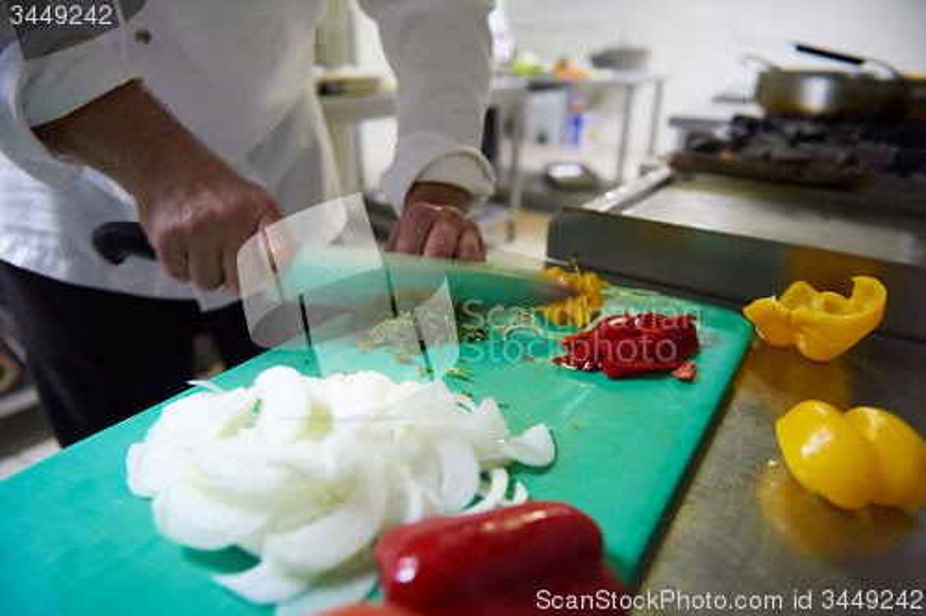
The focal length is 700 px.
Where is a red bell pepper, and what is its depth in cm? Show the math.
Position in the image: (497, 561)
Edges: (380, 568), (602, 555)
Size in the image = √((602 − 380)² + (568 − 555)²) = 222 px
Physical size ≈ 10.0 cm
Distance = focal length × physical size ÷ size in the image = 700 × 10.0 ÷ 222 = 31.5 cm
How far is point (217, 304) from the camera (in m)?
0.64
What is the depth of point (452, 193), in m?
0.61
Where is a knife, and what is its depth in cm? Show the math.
Position in the image: (358, 263)
Edges: (91, 237), (576, 293)
Size in the image = √((576 − 91)² + (293 − 237)²) = 488 px
Physical size ≈ 36.2 cm
Distance = focal length × physical size ÷ size in the image = 700 × 36.2 ÷ 488 = 51.9 cm
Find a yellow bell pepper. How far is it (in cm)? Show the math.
Position in the image: (819, 317)
Edges: (754, 324), (882, 309)
Size in the image = √((882 − 754)² + (324 − 309)²) = 129 px
Physical size ≈ 9.2 cm
Distance = focal length × physical size ÷ size in the image = 700 × 9.2 ÷ 129 = 49.9 cm
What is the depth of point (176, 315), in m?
0.65
